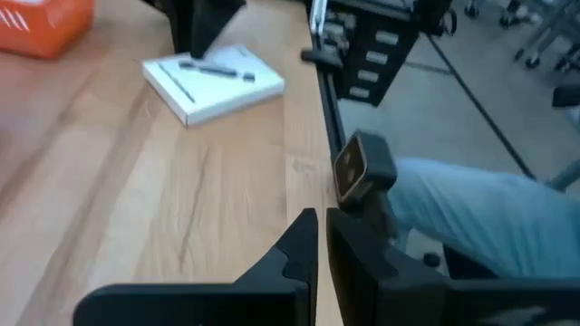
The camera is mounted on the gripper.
**Which is at less depth: the point at <180, 256> or the point at <529, 46>?**
the point at <180, 256>

**If I'm looking through this camera, how far away is the point at <406, 115>?**
2015 mm

**What's the camera's distance to the point at <544, 70>?**
3329 mm

**does the camera sit more than 97 mm from the point at <192, 196>
Write 1 for yes and 0 for no.**
1

**Please tell me the depth of the point at <322, 278> as seen from the camera.**
199 mm

**what depth is the point at <104, 247> at**
178 mm

